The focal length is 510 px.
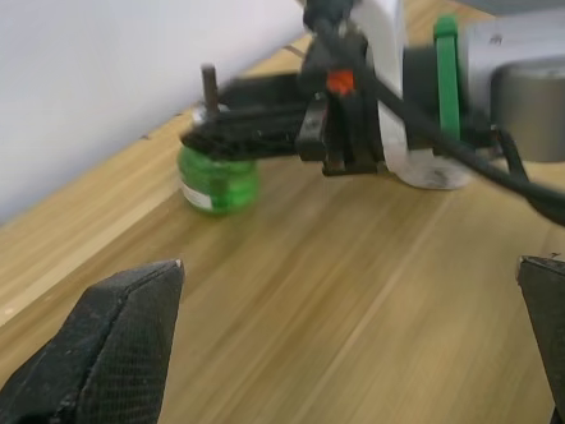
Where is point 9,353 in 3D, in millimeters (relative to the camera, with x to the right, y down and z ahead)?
(-121, 63, 227)

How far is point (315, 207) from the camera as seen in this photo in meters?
0.305

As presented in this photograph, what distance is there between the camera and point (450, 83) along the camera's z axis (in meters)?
0.218

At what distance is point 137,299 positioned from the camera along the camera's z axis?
0.081 metres

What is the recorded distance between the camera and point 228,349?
23.3 centimetres

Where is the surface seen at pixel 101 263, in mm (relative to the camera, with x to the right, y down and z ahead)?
(-94, 27, 265)

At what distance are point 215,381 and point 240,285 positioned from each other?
54mm

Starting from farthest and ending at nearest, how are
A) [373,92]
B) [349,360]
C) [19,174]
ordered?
[19,174]
[349,360]
[373,92]

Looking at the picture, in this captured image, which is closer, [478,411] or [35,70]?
[478,411]

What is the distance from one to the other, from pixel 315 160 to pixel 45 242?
15.7cm

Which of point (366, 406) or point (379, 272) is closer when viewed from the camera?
point (366, 406)

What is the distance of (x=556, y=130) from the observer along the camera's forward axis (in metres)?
0.215

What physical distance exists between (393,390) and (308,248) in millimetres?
92

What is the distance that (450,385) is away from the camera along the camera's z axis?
0.225m

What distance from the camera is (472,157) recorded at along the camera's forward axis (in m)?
0.184

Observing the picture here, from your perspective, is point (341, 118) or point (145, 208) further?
point (145, 208)

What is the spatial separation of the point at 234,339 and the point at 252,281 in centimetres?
3.5

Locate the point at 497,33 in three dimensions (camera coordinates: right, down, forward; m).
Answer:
(0.095, -0.079, 0.223)

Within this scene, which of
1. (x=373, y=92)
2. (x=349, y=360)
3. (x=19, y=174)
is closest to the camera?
(x=373, y=92)

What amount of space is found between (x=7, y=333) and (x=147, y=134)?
158 millimetres

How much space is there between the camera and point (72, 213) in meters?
0.289

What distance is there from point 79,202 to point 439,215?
21.2 centimetres

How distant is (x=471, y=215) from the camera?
1.015 feet
